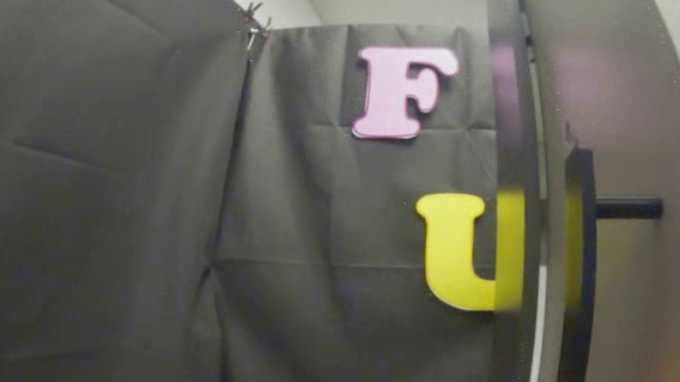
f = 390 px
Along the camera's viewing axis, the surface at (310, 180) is 103.1 cm out.
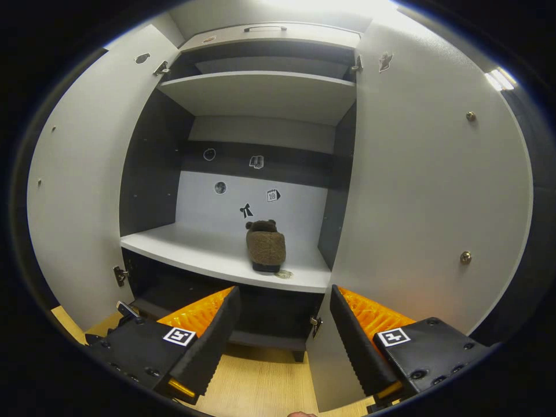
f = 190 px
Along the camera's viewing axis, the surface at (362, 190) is 22.4 cm out.
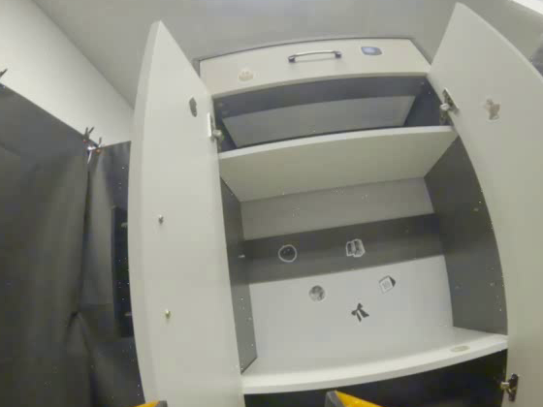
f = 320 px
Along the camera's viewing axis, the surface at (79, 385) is 71.9 cm out.
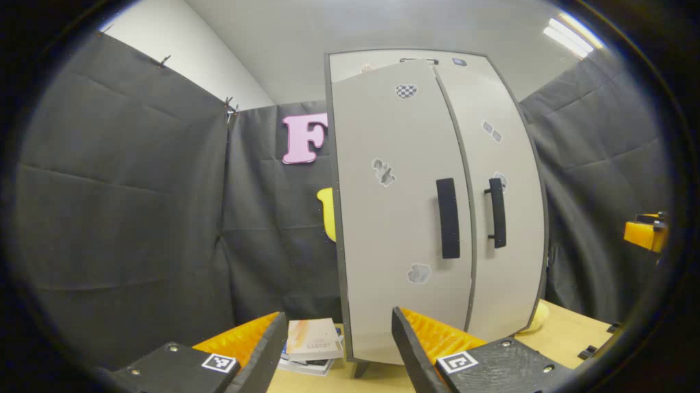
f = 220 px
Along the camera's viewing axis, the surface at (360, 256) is 44.8 cm out.
